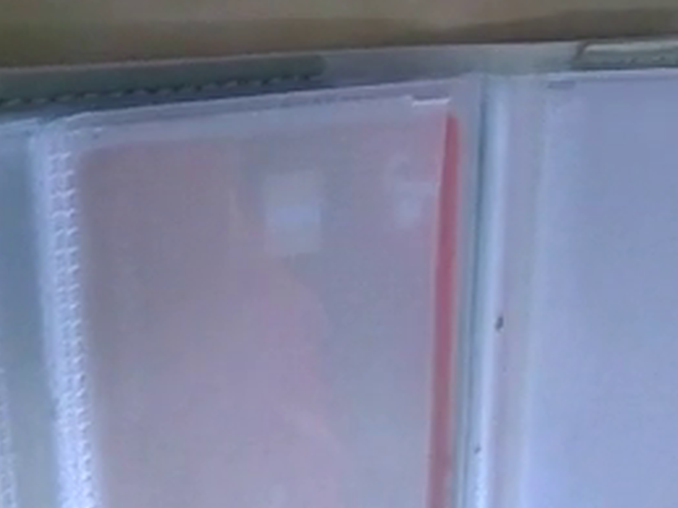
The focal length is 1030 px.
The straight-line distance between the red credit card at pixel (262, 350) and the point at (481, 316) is 3.8 centimetres.
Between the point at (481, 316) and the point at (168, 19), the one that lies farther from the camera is the point at (481, 316).
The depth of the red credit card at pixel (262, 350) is 12.8 centimetres.
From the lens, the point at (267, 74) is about 13.0 centimetres away.
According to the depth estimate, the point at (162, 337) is 12.0 centimetres from the camera.
